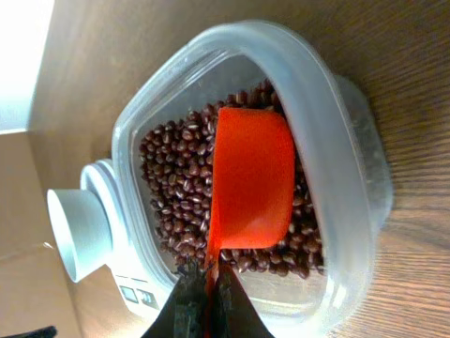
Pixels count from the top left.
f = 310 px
TCP lateral offset to the container at (245, 52) - right 1.0 cm
TCP to the container at (245, 52) along tool axis - 3.3 cm
the container at (245, 52) vertical misalignment, end effector frame - up 6.4 cm
